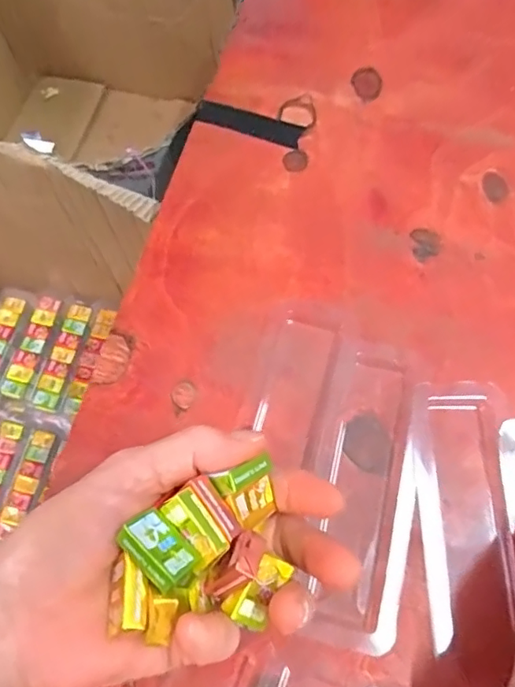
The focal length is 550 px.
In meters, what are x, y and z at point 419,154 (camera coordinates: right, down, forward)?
(0.098, -0.114, 0.337)

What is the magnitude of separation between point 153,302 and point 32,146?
235 mm

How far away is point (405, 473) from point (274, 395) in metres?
0.074

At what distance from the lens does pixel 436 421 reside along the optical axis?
0.275 meters

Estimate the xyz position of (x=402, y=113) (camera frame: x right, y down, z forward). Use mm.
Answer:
(92, -145, 353)

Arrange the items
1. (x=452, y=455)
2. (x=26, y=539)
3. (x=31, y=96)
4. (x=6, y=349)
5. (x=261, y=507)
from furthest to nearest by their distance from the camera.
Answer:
(x=31, y=96)
(x=6, y=349)
(x=452, y=455)
(x=261, y=507)
(x=26, y=539)

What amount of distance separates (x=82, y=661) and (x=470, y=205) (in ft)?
0.969

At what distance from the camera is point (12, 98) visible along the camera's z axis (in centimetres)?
134.3

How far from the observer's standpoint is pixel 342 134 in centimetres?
34.5

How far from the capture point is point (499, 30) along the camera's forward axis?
1.256ft

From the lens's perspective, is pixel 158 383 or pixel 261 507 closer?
pixel 261 507

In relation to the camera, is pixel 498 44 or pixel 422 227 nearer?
pixel 422 227

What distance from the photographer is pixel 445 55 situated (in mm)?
375

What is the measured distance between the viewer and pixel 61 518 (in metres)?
0.184

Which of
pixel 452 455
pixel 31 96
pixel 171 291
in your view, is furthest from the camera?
pixel 31 96

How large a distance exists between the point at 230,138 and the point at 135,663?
278 mm

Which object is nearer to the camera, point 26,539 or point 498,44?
point 26,539

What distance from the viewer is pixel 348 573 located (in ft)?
0.615

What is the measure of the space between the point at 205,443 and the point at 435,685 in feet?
0.469

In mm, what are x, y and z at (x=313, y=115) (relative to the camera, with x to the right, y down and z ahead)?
(35, -143, 349)

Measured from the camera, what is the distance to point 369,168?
33.3cm

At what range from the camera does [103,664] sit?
176mm

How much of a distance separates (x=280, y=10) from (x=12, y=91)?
3.894 ft
